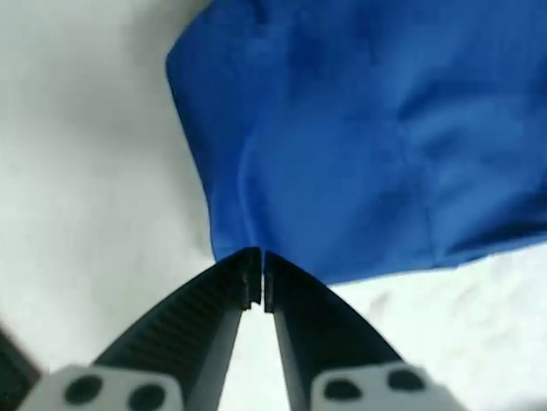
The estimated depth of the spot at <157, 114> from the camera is 6.3 in.
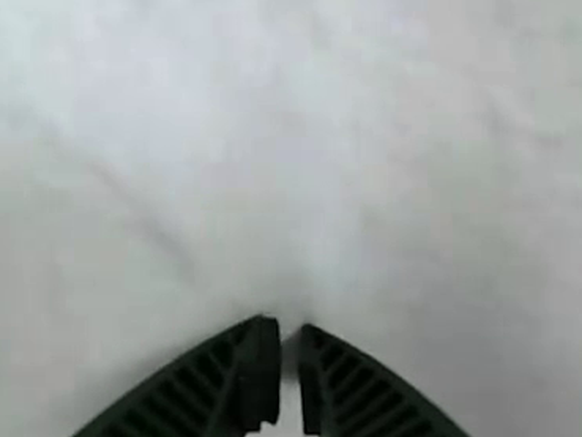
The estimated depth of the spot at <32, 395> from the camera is 6.3 in.
